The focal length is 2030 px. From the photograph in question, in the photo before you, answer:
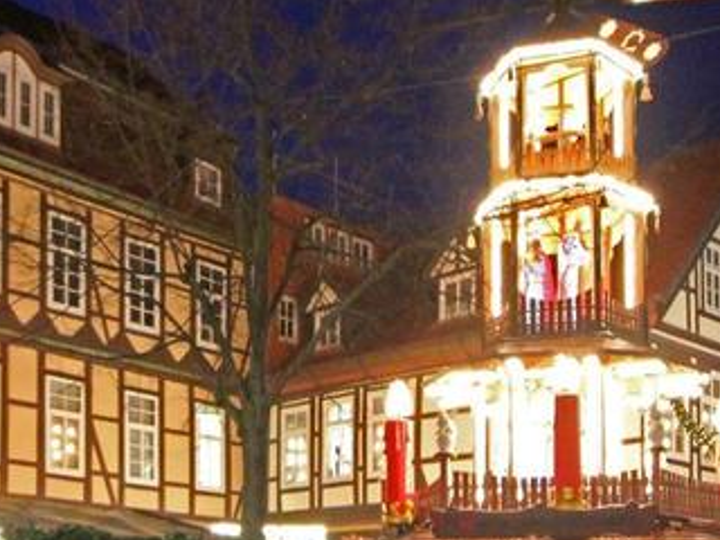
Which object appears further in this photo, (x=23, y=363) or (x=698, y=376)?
(x=23, y=363)

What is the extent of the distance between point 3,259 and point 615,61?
42.4ft

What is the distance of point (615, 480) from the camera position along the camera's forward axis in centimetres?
2577

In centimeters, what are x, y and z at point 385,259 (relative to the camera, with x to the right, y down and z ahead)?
(31, -12, 2421)

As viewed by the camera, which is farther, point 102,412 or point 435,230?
point 102,412

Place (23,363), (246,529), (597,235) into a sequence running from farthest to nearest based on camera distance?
(23,363)
(597,235)
(246,529)

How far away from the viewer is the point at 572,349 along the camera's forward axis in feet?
89.7

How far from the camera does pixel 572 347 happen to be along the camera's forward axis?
89.7 ft

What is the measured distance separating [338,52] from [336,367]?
68.7ft

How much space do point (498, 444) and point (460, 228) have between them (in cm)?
512

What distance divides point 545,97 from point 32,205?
1228 centimetres

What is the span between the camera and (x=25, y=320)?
3584 cm

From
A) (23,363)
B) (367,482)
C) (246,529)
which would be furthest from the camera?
(367,482)

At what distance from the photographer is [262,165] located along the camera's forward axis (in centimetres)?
2337

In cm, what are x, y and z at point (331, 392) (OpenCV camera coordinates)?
(-61, 263, 4394)

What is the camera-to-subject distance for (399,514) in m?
26.2

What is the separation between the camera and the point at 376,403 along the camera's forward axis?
43.1m

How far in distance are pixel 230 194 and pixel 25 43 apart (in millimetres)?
13143

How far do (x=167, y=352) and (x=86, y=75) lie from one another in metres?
14.3

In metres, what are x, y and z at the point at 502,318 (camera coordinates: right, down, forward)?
(1.95, 0.66, 27.79)

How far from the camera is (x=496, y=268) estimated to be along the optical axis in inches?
1096

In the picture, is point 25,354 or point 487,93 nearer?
point 487,93

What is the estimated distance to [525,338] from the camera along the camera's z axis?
27.5 m
